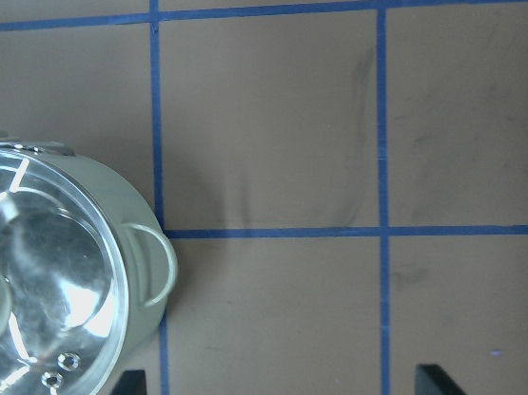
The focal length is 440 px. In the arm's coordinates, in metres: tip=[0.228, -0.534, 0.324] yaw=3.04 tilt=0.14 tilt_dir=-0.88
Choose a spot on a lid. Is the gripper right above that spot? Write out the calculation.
Lid: at (34, 293)
Where the gripper would land: (286, 267)
Gap right in the image ≈ -0.265 m
Gap up in the image ≈ -0.022 m
Image right, in the arm's axes = (cos(yaw), sin(yaw)) = (cos(3.04), sin(3.04)) = (-0.995, 0.101)
Image up, in the arm's axes = (-sin(yaw), cos(yaw)) = (-0.101, -0.995)
Move = gap right × image right + gap up × image up = -0.265 × (-0.995, 0.101) + (-0.022) × (-0.101, -0.995) = (0.266, -0.005) m
New position = tip + move = (0.228, -0.534) + (0.266, -0.005) = (0.494, -0.539) m
Distance to move = √(0.266² + (-0.005)²) = 0.266 m
Lined up (within 0.02 m)? 0.266 ≥ 0.02, so no
